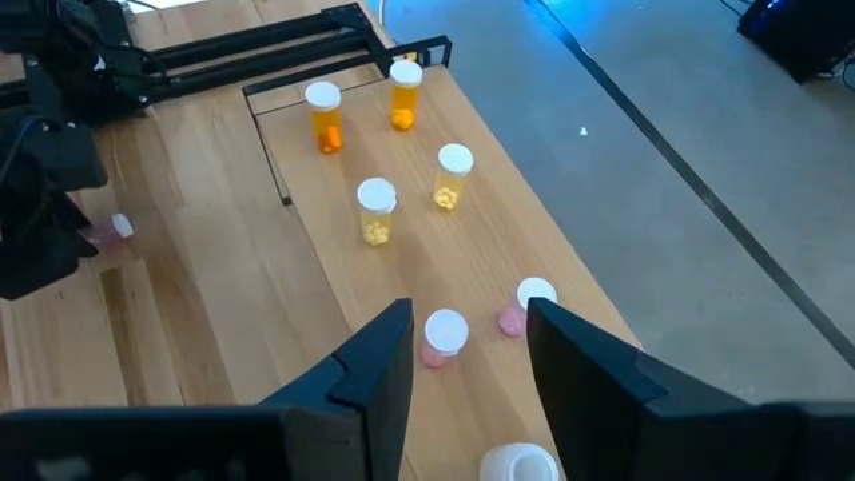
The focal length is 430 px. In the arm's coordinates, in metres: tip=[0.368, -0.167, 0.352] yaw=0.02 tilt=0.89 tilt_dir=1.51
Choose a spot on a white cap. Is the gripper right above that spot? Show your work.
White cap: at (446, 329)
Spot straight below the gripper: (419, 425)
Error right in the image ≈ 0.011 m
Error up in the image ≈ 0.046 m
Image right, in the arm's axes = (cos(yaw), sin(yaw)) = (cos(0.02), sin(0.02)) = (1.000, 0.020)
Image up, in the arm's axes = (-sin(yaw), cos(yaw)) = (-0.020, 1.000)
Move = error right · image right + error up · image up = 0.011 · (1.000, 0.020) + 0.046 · (-0.020, 1.000) = (0.010, 0.046) m
Target = tip + move = (0.368, -0.167) + (0.010, 0.046) = (0.378, -0.121) m
Distance to move = √(0.010² + 0.046²) = 0.047 m
Lined up (within 0.02 m)? 0.047 ≥ 0.02, so no
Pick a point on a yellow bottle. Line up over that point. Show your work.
Yellow bottle: at (322, 92)
Spot straight below the gripper: (419, 425)
Error right in the image ≈ -0.086 m
Error up in the image ≈ 0.229 m
Image right, in the arm's axes = (cos(yaw), sin(yaw)) = (cos(0.02), sin(0.02)) = (1.000, 0.020)
Image up, in the arm's axes = (-sin(yaw), cos(yaw)) = (-0.020, 1.000)
Move = error right · image right + error up · image up = -0.086 · (1.000, 0.020) + 0.229 · (-0.020, 1.000) = (-0.091, 0.227) m
Target = tip + move = (0.368, -0.167) + (-0.091, 0.227) = (0.277, 0.060) m
Distance to move = √((-0.091)² + 0.227²) = 0.245 m
Lined up before moving (within 0.02 m)? 0.245 ≥ 0.02, so no
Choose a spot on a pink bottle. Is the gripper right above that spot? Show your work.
Pink bottle: at (536, 286)
Spot straight below the gripper: (419, 425)
Error right in the image ≈ 0.070 m
Error up in the image ≈ 0.077 m
Image right, in the arm's axes = (cos(yaw), sin(yaw)) = (cos(0.02), sin(0.02)) = (1.000, 0.020)
Image up, in the arm's axes = (-sin(yaw), cos(yaw)) = (-0.020, 1.000)
Move = error right · image right + error up · image up = 0.070 · (1.000, 0.020) + 0.077 · (-0.020, 1.000) = (0.068, 0.078) m
Target = tip + move = (0.368, -0.167) + (0.068, 0.078) = (0.436, -0.089) m
Distance to move = √(0.068² + 0.078²) = 0.103 m
Lined up (within 0.02 m)? 0.103 ≥ 0.02, so no
